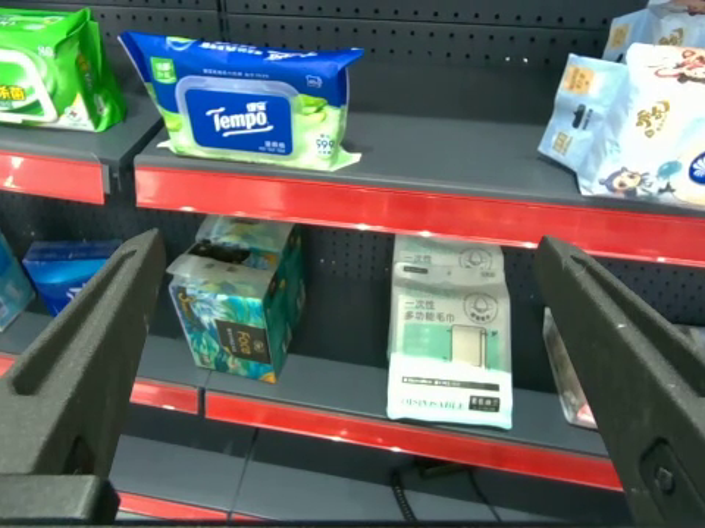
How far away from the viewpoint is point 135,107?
528 mm

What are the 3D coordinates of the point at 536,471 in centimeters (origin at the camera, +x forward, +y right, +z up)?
(68.2, 25.6, -28.9)

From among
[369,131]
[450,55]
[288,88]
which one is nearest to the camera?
[288,88]

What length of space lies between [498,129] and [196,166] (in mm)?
311

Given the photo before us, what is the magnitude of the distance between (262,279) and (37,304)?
18.15 inches

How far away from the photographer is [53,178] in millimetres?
453

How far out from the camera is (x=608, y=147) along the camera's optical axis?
40.6 cm

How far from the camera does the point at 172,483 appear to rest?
0.92 m

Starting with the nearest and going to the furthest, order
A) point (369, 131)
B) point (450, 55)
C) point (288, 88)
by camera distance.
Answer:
point (288, 88) → point (369, 131) → point (450, 55)

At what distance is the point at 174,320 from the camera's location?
798 mm

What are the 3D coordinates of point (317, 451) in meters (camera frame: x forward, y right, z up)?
(1.003, -0.070, -0.392)

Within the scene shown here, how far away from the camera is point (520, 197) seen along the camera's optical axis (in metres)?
0.42

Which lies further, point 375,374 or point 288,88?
point 375,374

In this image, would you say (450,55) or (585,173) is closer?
(585,173)

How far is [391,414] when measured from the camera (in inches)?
26.34

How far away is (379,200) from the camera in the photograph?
1.419ft

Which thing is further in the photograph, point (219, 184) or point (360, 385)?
point (360, 385)

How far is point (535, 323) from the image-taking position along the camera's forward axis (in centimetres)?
83.4

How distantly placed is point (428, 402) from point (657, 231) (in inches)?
14.52

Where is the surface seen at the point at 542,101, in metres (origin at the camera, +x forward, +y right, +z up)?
(0.568, 0.217, 0.184)

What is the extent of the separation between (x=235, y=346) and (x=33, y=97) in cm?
38.2

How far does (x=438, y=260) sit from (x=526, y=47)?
1.025ft

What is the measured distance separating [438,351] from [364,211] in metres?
0.33
